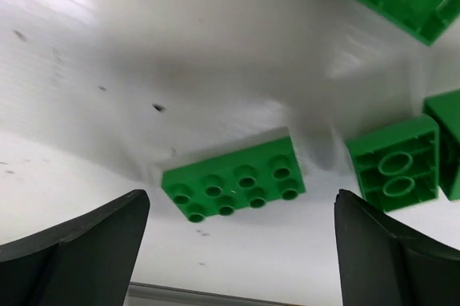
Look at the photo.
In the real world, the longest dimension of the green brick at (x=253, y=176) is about 2.4 in.
